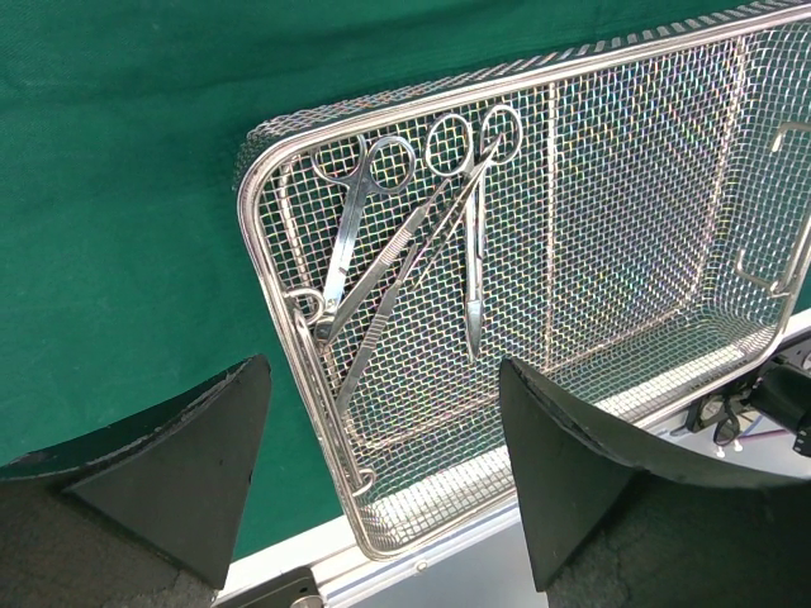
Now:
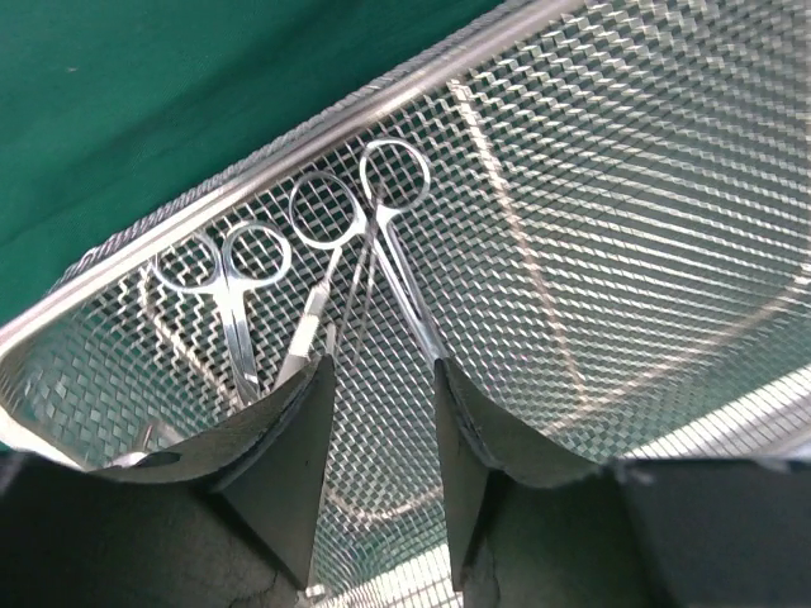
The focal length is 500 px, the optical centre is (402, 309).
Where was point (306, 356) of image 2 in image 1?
[388, 267]
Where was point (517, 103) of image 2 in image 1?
[580, 112]
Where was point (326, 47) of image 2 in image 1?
[490, 27]
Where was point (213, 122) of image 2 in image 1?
[400, 49]
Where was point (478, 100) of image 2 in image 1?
[560, 101]
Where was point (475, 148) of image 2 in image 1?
[547, 135]
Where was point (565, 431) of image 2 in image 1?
hidden
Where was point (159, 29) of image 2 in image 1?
out of view
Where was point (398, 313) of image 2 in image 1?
[460, 249]
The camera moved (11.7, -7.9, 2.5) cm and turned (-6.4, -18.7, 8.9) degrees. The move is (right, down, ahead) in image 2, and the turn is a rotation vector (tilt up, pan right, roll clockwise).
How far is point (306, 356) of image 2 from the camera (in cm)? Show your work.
In image 1: (388, 267)
Lens distortion: small
Corrected for the turn = (388, 267) rotated by (6.4, 18.7, -8.9) degrees = (545, 196)
Disparity in x = 545 - 306 = 239 px
Pixels from centre = 545 - 402 = 143 px
Depth = (focal length * move right - pixels from centre * move ahead) / disparity = (500 * 11.7 - 143 * 2.5) / 239 = (5850 - 357.5) / 239 = 5492.5 / 239 = 23.0 cm
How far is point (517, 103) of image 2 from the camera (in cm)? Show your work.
In image 1: (580, 112)
Lens distortion: small
Corrected for the turn = (580, 112) rotated by (6.4, 18.7, -8.9) degrees = (766, -50)
Disparity in x = 766 - 517 = 249 px
Pixels from centre = 766 - 402 = 364 px
Depth = (focal length * move right - pixels from centre * move ahead) / disparity = (500 * 11.7 - 364 * 2.5) / 249 = (5850 - 910) / 249 = 4940 / 249 = 19.8 cm
